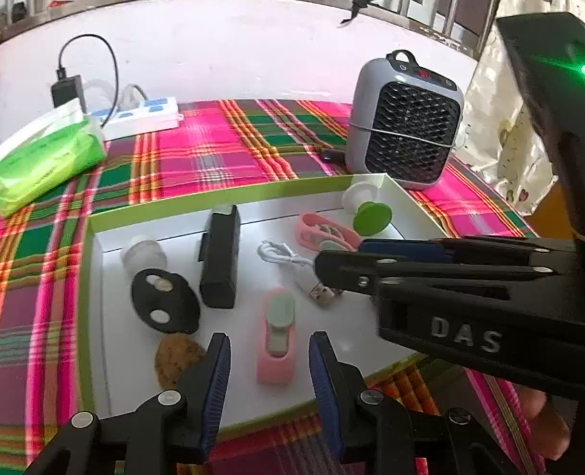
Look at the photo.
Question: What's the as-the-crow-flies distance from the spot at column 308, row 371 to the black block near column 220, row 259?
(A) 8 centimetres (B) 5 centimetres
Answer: (A)

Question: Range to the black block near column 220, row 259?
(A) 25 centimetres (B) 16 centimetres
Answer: (B)

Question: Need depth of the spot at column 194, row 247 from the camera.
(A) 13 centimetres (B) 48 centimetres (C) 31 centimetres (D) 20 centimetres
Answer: (D)

